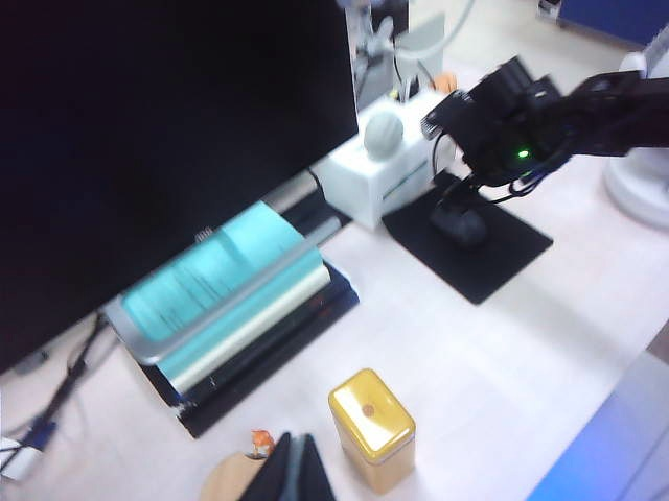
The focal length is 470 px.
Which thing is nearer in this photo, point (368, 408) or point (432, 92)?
point (368, 408)

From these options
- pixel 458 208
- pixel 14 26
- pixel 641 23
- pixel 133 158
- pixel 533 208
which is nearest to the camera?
pixel 14 26

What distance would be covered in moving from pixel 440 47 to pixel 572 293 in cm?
56.6

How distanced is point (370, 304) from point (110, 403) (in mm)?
390

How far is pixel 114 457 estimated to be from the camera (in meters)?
0.612

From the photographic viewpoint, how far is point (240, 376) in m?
0.628

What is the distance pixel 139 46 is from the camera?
1.344 ft

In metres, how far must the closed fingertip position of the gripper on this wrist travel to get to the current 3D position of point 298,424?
0.551

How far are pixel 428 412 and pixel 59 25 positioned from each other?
0.553m

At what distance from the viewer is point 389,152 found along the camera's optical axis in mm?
726

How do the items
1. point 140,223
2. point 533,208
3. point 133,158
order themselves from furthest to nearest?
1. point 533,208
2. point 140,223
3. point 133,158

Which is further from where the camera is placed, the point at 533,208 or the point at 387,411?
the point at 533,208

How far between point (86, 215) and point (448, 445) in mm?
477

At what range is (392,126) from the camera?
28.15 inches

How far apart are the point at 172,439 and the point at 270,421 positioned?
0.128 metres

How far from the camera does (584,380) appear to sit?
609 mm

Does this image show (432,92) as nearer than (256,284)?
No

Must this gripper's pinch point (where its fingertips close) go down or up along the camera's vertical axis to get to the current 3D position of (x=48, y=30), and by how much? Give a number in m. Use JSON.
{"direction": "up", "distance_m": 0.205}

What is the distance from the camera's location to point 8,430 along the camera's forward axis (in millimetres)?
645

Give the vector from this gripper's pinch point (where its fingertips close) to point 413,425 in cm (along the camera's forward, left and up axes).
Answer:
(37.0, -7.8, -13.2)

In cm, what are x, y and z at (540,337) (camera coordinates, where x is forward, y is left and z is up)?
(65.1, -27.0, -11.8)

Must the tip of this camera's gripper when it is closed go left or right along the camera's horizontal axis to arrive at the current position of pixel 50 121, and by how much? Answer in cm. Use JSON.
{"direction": "left", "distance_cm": 23.3}

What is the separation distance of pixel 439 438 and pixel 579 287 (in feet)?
1.012

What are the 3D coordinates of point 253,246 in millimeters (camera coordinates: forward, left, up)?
(674, 128, 7)

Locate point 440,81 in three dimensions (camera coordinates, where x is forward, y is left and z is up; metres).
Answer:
(0.841, -0.172, 0.301)

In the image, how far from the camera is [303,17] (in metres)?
0.507

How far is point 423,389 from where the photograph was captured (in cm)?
62.2
